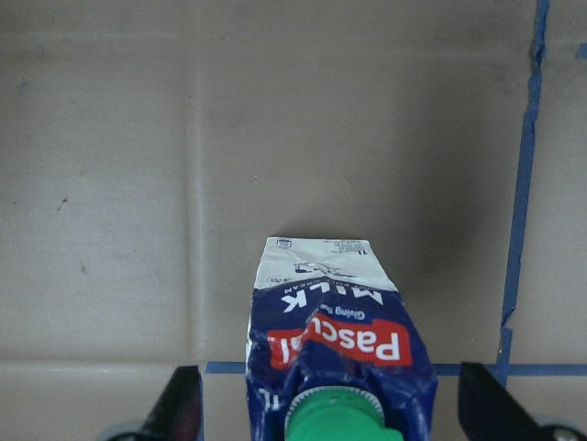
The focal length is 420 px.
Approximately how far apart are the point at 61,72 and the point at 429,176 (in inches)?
10.44

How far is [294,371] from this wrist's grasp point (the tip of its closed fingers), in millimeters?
30

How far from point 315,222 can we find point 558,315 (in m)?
0.199

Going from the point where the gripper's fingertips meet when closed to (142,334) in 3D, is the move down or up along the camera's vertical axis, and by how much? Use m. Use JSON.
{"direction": "down", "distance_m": 0.029}

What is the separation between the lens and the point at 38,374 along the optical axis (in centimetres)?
32.9

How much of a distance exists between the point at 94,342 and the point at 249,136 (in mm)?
197

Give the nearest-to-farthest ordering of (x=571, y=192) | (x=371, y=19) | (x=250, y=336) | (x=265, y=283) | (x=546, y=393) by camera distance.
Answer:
(x=250, y=336) → (x=265, y=283) → (x=371, y=19) → (x=571, y=192) → (x=546, y=393)

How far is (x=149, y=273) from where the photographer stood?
314 millimetres

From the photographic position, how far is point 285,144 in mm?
298

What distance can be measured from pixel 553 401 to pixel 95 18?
44.3cm

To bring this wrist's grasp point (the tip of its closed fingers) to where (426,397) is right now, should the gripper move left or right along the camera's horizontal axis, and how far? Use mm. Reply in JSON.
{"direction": "right", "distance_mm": 29}

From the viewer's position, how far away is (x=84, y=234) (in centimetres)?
30.9

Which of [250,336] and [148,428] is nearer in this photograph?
[148,428]

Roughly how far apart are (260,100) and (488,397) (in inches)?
9.08

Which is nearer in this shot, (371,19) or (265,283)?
(265,283)

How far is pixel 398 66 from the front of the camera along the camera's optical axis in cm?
28.9

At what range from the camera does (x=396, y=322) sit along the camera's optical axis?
0.527 feet

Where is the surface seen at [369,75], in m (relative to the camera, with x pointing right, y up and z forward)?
(0.048, 0.097, 0.290)

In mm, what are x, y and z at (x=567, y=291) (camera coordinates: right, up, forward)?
(203, -56, 319)

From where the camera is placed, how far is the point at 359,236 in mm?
311

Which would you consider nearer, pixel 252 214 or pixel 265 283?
pixel 265 283

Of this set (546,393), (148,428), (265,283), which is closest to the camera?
(148,428)

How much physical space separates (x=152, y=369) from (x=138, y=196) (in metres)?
0.135

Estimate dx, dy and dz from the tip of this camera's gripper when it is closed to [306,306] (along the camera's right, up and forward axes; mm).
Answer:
(-8, 24, 14)

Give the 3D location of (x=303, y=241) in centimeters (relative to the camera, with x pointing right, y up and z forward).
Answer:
(0.3, -1.7, 30.3)

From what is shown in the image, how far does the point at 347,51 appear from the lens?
0.287m

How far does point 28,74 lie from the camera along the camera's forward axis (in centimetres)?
28.9
